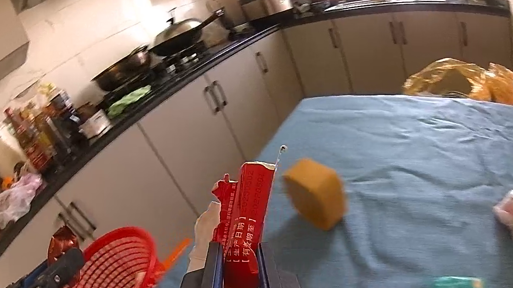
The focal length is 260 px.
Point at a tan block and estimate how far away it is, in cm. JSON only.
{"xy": [316, 192], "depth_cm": 22.8}
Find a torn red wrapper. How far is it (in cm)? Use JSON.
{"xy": [245, 224], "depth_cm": 11.1}
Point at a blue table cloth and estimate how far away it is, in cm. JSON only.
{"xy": [412, 152], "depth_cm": 29.0}
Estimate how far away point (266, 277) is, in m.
0.091
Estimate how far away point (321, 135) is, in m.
0.398
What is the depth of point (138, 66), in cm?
99.9
